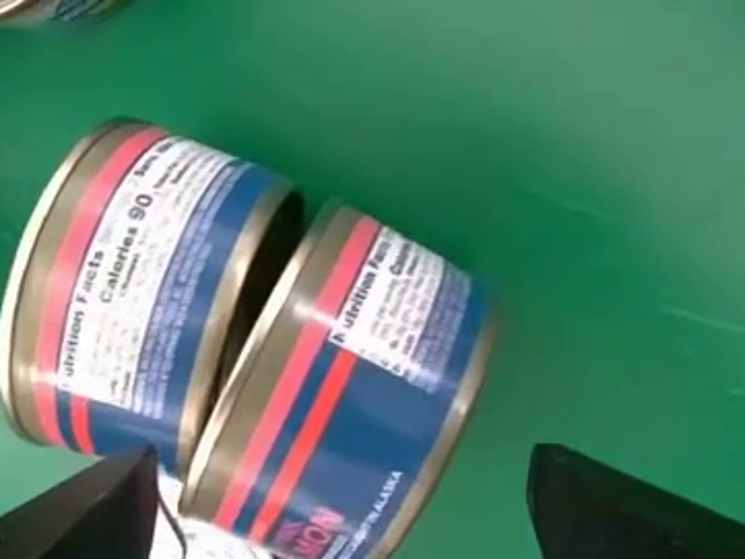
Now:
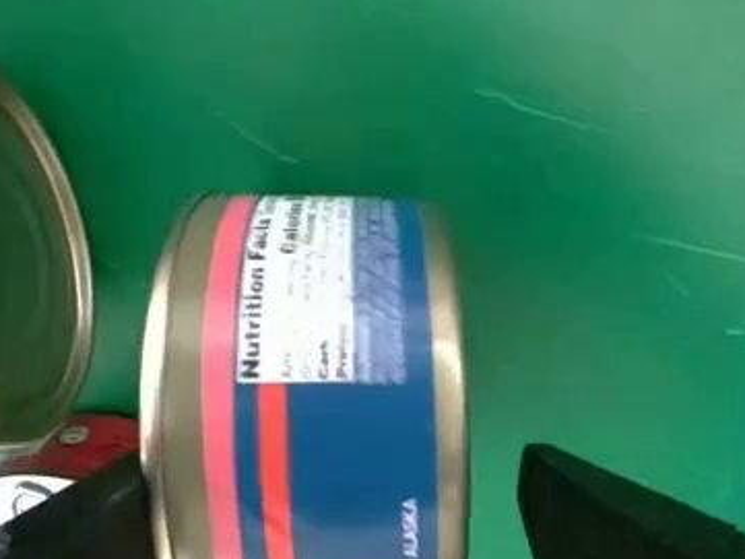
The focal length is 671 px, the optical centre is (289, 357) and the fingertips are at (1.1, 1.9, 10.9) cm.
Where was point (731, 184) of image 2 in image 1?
[731, 269]
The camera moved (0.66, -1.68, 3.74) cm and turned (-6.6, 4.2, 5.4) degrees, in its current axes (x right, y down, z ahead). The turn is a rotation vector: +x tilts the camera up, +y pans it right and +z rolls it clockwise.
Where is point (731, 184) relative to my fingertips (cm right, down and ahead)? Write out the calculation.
In image 1: (731, 269)
Lens distortion: small
Without the rotation = (731, 269) rotated by (6.6, -4.2, -5.4) degrees = (660, 156)
Shift in x = 660 − 731 = -71 px
Pixels from centre = 660 − 289 = 371 px
Depth = (focal length × move right − pixels from centre × move ahead) / shift = (671 × 0.66 − 371 × 3.74) / (-71) = (442.86 − 1387.54) / (-71) = -944.68 / (-71) = 13.3 cm
Right of the camera ≈ 8.9 cm
Down from the camera ≈ -3.5 cm
Offset = (right, down, depth) − fingertips = (8.9, -3.5, 13.3) − (1.1, 1.9, 10.9) = (7.8, -5.4, 2.4) cm
Between the fingers? no
